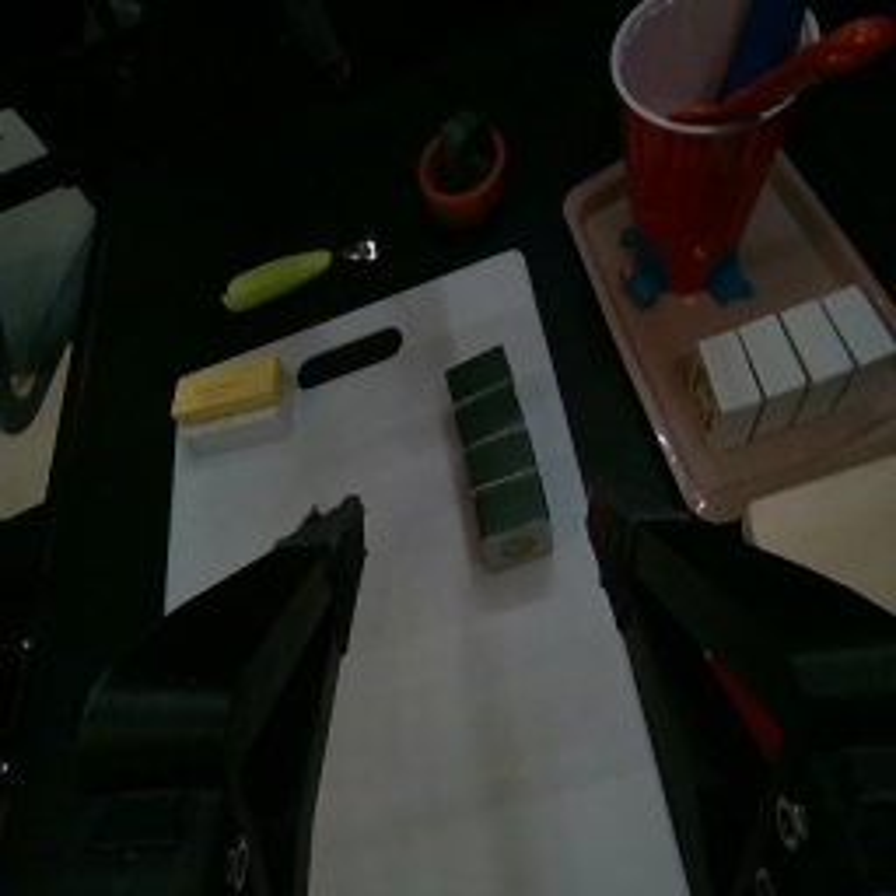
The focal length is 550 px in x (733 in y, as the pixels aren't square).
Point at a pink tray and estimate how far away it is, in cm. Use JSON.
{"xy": [792, 250], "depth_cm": 34.9}
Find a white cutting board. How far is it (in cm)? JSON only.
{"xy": [491, 736], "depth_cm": 28.2}
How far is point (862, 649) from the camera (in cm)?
7.2
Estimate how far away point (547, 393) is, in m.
0.351
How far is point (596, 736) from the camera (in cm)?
27.2
